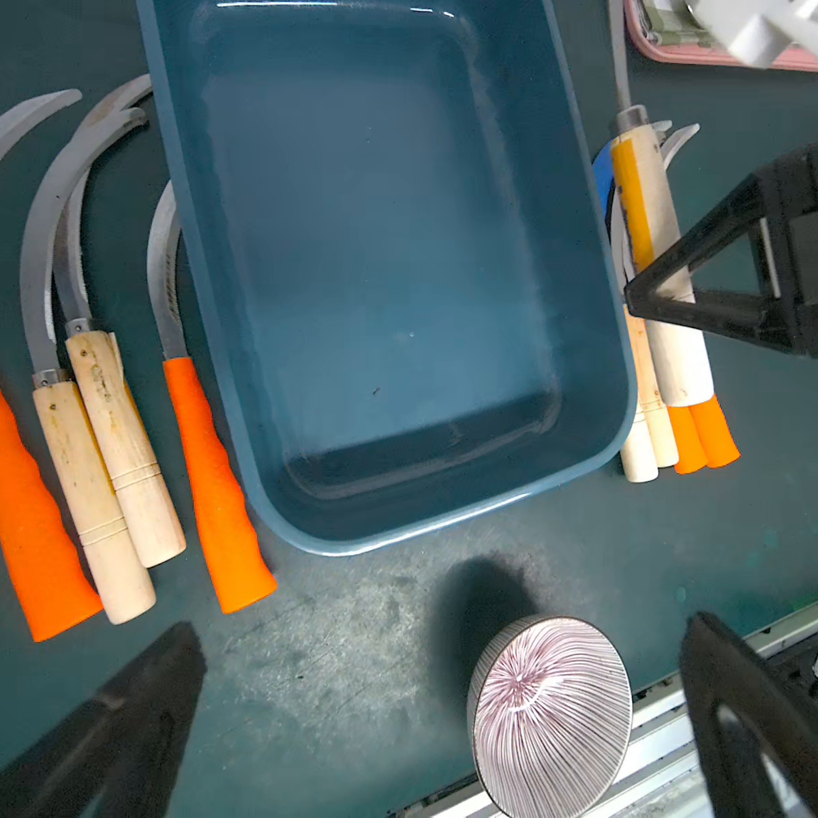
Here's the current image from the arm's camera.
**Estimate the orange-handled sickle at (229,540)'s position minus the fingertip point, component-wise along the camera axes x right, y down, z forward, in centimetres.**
(-11.7, 2.8, 17.7)

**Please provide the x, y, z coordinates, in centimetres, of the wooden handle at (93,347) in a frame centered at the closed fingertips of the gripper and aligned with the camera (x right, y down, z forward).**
(-18.6, -7.7, 16.0)

